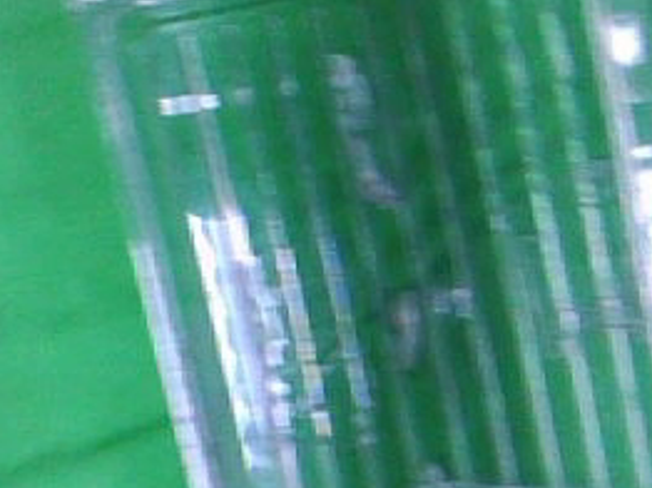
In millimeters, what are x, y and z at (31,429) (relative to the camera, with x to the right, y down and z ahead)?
(-74, 47, 308)

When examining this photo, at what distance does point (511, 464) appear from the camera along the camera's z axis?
31.5 centimetres

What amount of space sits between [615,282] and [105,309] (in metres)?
0.13

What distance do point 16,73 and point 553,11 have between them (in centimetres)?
13.0

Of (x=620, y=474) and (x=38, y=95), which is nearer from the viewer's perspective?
(x=38, y=95)

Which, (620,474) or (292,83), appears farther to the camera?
(620,474)

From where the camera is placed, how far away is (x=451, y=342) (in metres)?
0.31

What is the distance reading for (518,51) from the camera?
0.30m

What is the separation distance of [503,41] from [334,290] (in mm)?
73

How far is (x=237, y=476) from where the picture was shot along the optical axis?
31.2 centimetres

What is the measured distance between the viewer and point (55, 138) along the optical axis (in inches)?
11.58

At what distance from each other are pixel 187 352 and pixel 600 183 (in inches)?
4.31

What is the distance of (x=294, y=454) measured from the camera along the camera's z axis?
31.1cm

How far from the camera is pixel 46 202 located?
0.30 meters

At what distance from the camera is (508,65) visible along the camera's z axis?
0.975ft

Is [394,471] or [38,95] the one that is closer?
[38,95]

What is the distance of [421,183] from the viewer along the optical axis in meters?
0.30

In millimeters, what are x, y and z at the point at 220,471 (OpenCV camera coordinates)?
(-27, 57, 312)

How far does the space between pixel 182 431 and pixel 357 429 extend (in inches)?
1.72

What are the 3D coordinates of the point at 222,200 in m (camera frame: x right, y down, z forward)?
(-0.025, -0.011, 0.299)

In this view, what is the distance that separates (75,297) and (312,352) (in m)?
0.06
